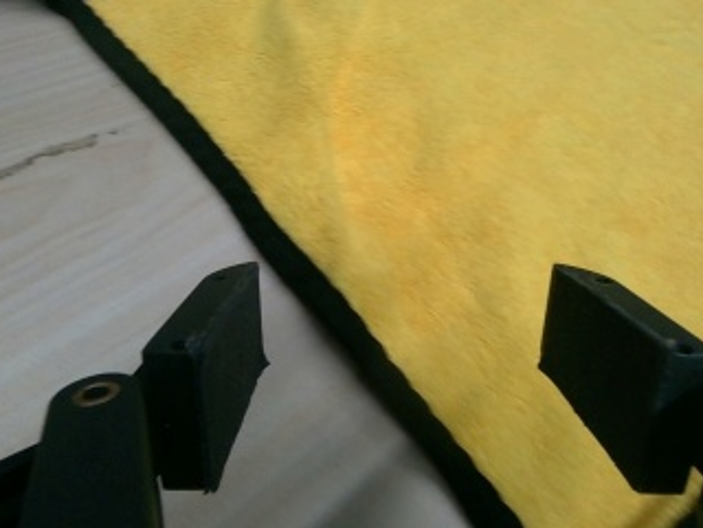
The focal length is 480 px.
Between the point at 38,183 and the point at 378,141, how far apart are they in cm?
12.1

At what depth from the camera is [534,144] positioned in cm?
20.6

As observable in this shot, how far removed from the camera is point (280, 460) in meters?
0.125

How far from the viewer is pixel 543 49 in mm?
242

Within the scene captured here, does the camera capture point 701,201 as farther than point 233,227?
Yes

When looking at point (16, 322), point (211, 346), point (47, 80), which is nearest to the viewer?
point (211, 346)

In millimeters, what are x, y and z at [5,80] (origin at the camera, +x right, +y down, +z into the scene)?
(-128, -68, 179)

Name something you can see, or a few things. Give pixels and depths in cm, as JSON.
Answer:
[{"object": "cloth", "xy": [510, 166], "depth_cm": 19.6}]

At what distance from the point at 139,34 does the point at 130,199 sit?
89 millimetres

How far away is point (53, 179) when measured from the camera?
6.27 inches

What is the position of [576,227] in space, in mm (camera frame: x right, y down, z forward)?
(89, -14, 185)

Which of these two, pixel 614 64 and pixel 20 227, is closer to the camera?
pixel 20 227

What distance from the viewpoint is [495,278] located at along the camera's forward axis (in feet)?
0.545

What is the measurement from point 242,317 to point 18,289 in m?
0.091

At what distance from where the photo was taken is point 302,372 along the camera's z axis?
5.45 inches

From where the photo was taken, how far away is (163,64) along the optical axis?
195 mm

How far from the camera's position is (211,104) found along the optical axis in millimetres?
188

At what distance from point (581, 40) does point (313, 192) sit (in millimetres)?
183
